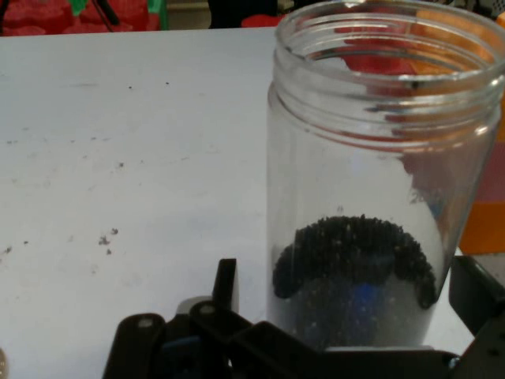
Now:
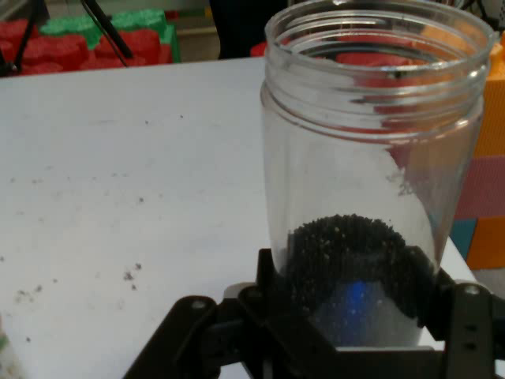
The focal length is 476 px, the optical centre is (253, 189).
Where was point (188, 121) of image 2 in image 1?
[174, 89]
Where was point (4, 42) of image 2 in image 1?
out of view
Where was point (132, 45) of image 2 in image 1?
[119, 12]
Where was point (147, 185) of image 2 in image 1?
[127, 150]
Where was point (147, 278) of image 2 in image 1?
[124, 244]
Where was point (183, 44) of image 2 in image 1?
[172, 18]
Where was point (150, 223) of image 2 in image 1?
[129, 189]
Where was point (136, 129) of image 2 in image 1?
[119, 94]
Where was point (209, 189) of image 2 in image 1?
[193, 157]
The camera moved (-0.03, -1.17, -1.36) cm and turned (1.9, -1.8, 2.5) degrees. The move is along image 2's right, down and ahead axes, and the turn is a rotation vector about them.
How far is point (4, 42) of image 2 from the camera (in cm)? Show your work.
In image 1: out of view, so can't triangulate
Estimated depth ≈ 101.0 cm
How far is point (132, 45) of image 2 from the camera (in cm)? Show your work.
In image 1: (119, 12)
Lens distortion: small
With the camera's turn undone = (119, 12) rotated by (-1.9, 1.8, -2.5) degrees = (129, 37)
Shift in y = 37 - 45 = -8 px, too small to triangulate
Estimated depth ≈ 94.1 cm
